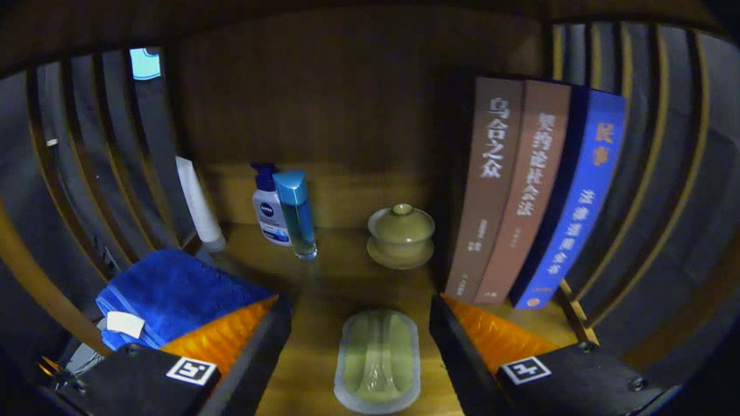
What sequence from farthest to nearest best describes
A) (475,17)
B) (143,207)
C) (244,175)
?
(244,175), (143,207), (475,17)

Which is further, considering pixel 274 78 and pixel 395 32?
pixel 274 78

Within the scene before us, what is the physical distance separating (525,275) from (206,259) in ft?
1.39

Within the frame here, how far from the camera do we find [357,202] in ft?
1.38

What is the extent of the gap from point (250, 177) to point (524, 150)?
368 mm

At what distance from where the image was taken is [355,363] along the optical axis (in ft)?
0.69

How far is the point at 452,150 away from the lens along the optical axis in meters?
0.36

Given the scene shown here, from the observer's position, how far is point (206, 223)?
37.5cm

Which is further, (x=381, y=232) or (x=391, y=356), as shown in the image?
(x=381, y=232)

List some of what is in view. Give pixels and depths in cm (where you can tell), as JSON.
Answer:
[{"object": "pale green soap dish", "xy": [377, 358], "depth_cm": 19.7}, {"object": "green lidded tea bowl", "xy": [400, 234], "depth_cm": 33.9}, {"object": "white tube", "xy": [201, 205], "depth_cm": 35.6}, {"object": "blue-capped clear bottle", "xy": [298, 213]}, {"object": "folded blue towel", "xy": [172, 291], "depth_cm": 23.1}, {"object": "wooden countertop", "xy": [330, 278], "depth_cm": 35.2}]

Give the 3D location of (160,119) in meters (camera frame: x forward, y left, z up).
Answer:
(0.327, 0.315, 0.148)

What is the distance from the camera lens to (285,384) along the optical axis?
216 millimetres

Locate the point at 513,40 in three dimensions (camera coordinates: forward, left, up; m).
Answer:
(0.271, -0.186, 0.240)

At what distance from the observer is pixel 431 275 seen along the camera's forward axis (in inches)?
13.69

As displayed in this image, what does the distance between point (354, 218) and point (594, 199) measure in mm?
329

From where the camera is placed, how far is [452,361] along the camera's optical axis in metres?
0.10

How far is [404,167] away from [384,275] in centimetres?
16.6

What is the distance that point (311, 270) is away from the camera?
36.6 cm
